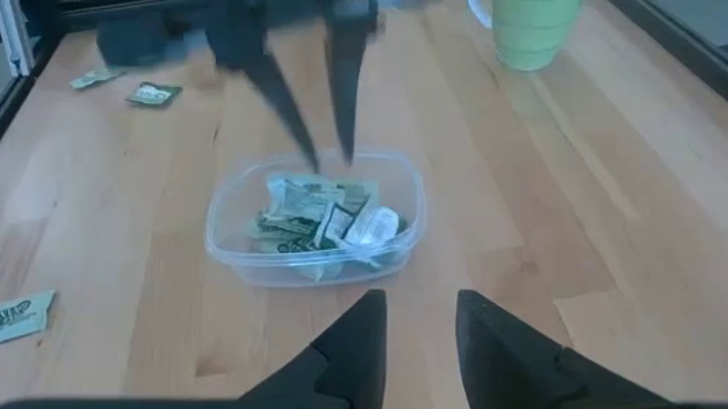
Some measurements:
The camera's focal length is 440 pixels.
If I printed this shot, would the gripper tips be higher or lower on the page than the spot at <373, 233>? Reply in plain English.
The gripper tips are lower in the shot.
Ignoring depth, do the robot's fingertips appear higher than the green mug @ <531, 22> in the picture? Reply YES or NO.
NO.
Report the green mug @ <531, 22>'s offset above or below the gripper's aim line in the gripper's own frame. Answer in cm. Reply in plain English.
The up/down move of the end effector in its own frame that lines it up with the green mug @ <531, 22> is 10.6 cm up.
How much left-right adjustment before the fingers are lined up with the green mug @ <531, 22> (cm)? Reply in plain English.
Measured left/right from the fingertips, the green mug @ <531, 22> sits 13.3 cm to the right.
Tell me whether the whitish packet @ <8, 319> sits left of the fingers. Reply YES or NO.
YES
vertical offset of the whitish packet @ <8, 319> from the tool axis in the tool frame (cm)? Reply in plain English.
The gripper's vertical error to the whitish packet @ <8, 319>, expressed in its own frame, is 10.3 cm down.
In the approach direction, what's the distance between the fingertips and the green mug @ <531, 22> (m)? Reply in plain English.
To be level with the green mug @ <531, 22>, the gripper must still advance 0.364 m.
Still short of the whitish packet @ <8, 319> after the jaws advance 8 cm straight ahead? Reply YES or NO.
YES
